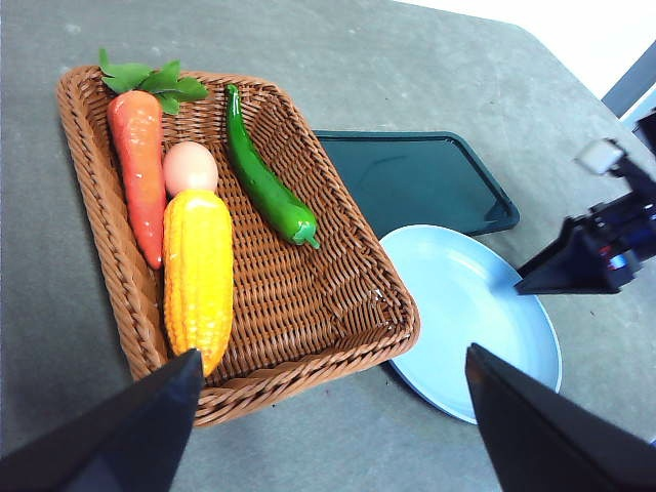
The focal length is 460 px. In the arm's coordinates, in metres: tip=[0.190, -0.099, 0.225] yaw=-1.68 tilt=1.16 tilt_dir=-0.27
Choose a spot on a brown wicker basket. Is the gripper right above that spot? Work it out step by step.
Brown wicker basket: pixel (338, 306)
Where the gripper would land: below the picture
Offset right in the picture ≈ 0.067 m
Offset up in the picture ≈ 0.163 m
Picture right, in the arm's axes = (cos(yaw), sin(yaw)) = (cos(-1.68), sin(-1.68)) = (-0.109, -0.994)
Picture up, in the arm's axes = (-sin(yaw), cos(yaw)) = (0.994, -0.109)
Move = offset right × picture right + offset up × picture up = 0.067 × (-0.109, -0.994) + 0.163 × (0.994, -0.109) = (0.155, -0.084) m
New position = tip + move = (0.190, -0.099) + (0.155, -0.084) = (0.345, -0.183) m
Length of the move = √(0.155² + (-0.084)²) = 0.176 m
Lined up (within 0.02 m)? 0.176 ≥ 0.02, so no
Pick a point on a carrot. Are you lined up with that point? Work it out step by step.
Carrot: pixel (139, 169)
Where the gripper would land: below the picture
Offset right in the picture ≈ -0.104 m
Offset up in the picture ≈ 0.217 m
Picture right, in the arm's axes = (cos(yaw), sin(yaw)) = (cos(-1.68), sin(-1.68)) = (-0.109, -0.994)
Picture up, in the arm's axes = (-sin(yaw), cos(yaw)) = (0.994, -0.109)
Move = offset right × picture right + offset up × picture up = -0.104 × (-0.109, -0.994) + 0.217 × (0.994, -0.109) = (0.227, 0.080) m
New position = tip + move = (0.190, -0.099) + (0.227, 0.080) = (0.417, -0.019) m
Length of the move = √(0.227² + 0.080²) = 0.241 m
Lined up (within 0.02 m)? 0.241 ≥ 0.02, so no
